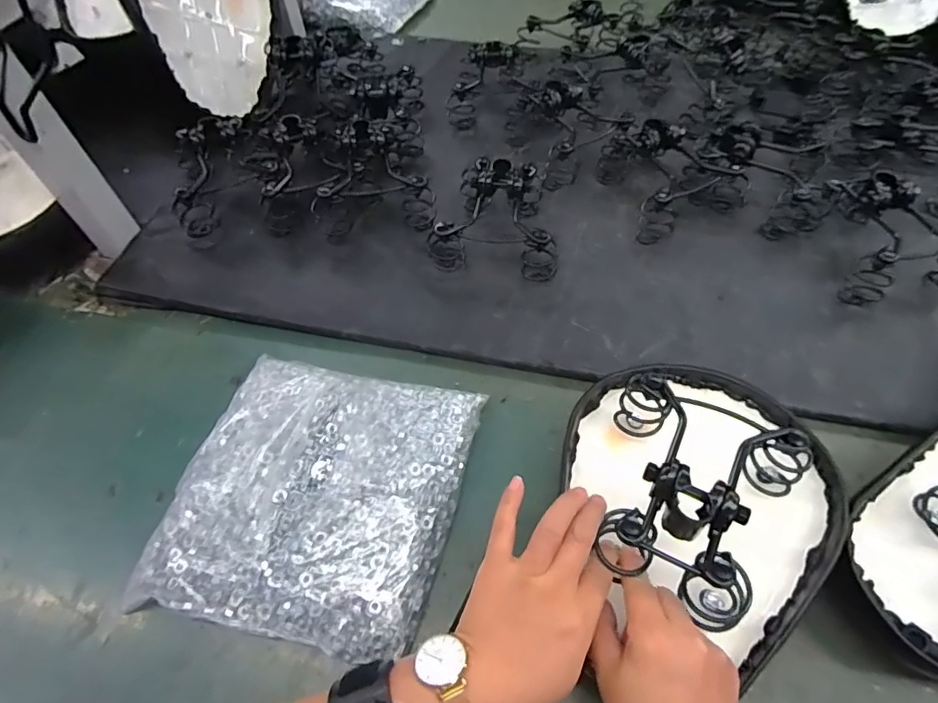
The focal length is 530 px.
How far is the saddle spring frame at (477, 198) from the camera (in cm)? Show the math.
Endpoints: (427, 239), (554, 239)
True size: about 15.7 cm
Size in pixels = 554 - 427 = 127 px
Distance = focal length * true size / size in pixels = 530 * 15.7 / 127 = 65.5 cm
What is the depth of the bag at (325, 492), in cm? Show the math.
Endpoints: (181, 475), (447, 535)
True size: about 25.1 cm
Size in pixels = sqrt((447 - 181)^2 + (535 - 475)^2) = 273 px
Distance = focal length * true size / size in pixels = 530 * 25.1 / 273 = 48.7 cm
